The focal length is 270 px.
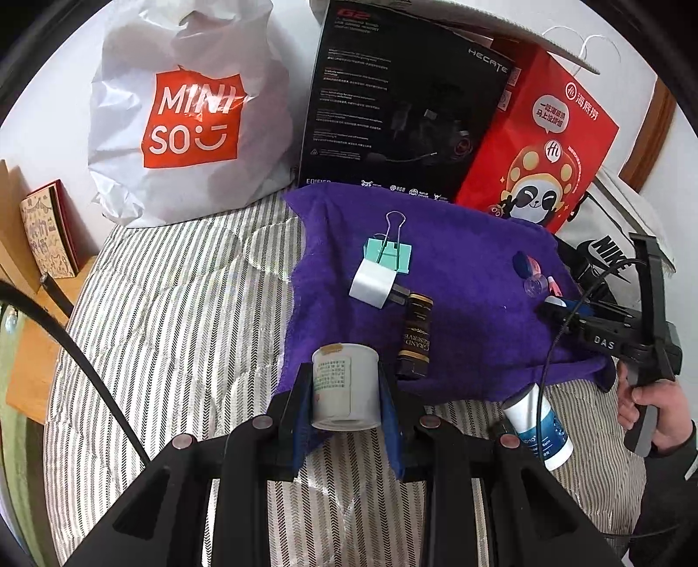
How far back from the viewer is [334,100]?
0.212 m

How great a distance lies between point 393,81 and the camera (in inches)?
7.69

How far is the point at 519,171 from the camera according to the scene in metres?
0.266

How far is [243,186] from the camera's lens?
23.6cm

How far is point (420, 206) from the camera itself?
0.897ft

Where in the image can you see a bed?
(174, 305)

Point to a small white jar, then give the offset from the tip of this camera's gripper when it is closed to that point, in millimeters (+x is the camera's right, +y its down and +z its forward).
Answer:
[344,385], offset (0, -4, -33)

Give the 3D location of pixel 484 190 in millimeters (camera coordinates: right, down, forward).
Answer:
(183, -147, 295)

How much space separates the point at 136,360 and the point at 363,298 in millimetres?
186

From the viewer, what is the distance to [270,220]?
0.264 m

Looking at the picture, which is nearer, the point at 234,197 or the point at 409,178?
the point at 234,197

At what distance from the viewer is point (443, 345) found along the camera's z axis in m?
0.205

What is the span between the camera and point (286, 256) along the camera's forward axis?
0.239 metres

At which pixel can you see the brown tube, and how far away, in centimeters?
(416, 333), 19.3 centimeters

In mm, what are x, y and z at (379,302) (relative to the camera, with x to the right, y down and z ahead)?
(27, 0, 205)

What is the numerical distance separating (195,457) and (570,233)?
1.833ft

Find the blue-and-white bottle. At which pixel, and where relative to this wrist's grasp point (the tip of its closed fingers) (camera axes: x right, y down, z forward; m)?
[552,432], offset (0.160, 0.065, 0.011)

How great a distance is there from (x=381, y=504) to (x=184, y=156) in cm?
29.1

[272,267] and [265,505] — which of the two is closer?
[265,505]

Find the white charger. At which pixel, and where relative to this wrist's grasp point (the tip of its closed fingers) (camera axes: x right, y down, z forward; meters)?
(374, 284), offset (0.022, -0.049, 0.065)

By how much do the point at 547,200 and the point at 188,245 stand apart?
476 mm

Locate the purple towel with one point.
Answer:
(471, 279)
